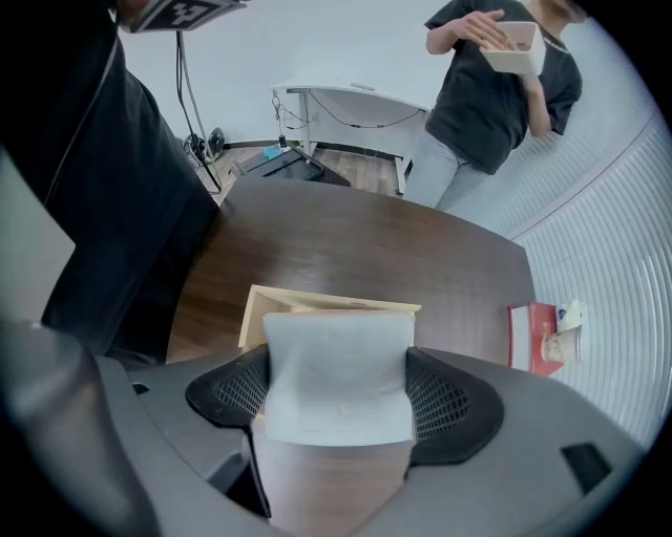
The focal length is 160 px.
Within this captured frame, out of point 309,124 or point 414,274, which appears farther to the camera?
point 309,124

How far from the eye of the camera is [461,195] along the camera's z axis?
0.533 metres

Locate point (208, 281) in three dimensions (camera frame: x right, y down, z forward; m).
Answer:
(-0.198, 0.018, 0.201)

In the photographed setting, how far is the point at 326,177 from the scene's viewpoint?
107.6cm

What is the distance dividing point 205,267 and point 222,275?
0.123 ft

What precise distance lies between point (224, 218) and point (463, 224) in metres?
0.475

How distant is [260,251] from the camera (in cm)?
22.5

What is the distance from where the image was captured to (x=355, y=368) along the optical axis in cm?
7.6

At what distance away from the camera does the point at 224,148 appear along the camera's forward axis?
1466mm

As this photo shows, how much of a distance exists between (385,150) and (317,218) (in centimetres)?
161.9

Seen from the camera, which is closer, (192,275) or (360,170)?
(192,275)

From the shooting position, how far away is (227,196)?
25.9 cm

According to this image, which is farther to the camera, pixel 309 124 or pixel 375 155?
pixel 375 155

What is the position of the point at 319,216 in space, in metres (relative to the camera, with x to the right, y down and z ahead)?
(-0.031, -0.088, 0.254)

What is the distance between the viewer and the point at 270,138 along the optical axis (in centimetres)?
138.2

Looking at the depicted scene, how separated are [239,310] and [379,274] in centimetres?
20.5

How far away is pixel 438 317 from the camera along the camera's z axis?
213 mm

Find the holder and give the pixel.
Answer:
[305, 305]
